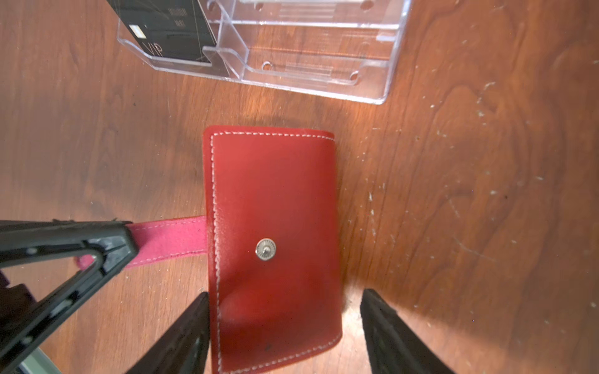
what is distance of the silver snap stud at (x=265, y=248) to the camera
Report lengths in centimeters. Roughly 9.2cm.
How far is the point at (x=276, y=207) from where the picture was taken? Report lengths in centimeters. Maybe 9.5cm.
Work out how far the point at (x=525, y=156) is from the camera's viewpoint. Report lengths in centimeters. It's 9.9cm away.
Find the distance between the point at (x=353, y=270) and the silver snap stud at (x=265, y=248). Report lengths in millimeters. Approximately 64mm.
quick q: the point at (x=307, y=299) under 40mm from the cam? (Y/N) N.
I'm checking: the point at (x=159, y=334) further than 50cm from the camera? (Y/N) N.
